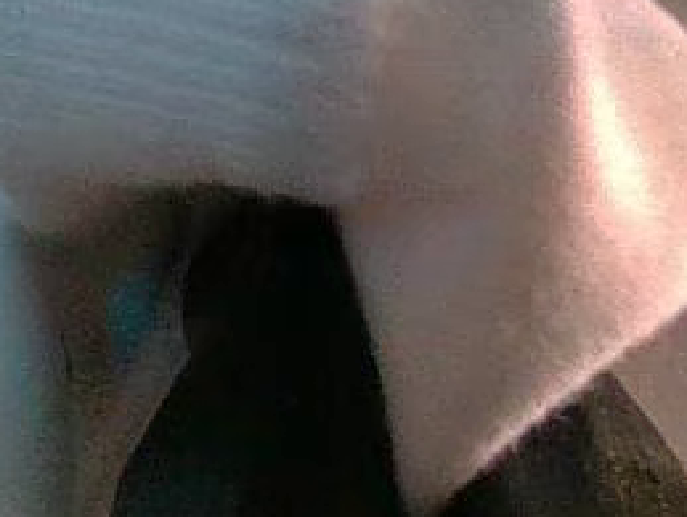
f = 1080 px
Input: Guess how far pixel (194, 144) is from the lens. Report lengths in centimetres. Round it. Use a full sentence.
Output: The z-distance from the camera to pixel (194, 144) is 6 cm.
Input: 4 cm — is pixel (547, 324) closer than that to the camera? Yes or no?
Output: no
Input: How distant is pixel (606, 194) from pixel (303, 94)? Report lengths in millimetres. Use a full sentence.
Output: The straight-line distance between pixel (303, 94) and pixel (606, 194) is 19 mm.
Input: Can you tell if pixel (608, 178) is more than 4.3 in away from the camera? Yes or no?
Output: no
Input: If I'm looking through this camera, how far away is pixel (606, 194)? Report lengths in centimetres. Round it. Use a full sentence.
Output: Pixel (606, 194) lies at roughly 6 cm from the camera.
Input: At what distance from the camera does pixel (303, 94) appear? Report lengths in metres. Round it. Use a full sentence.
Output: Looking through the camera, pixel (303, 94) is about 0.06 m away.
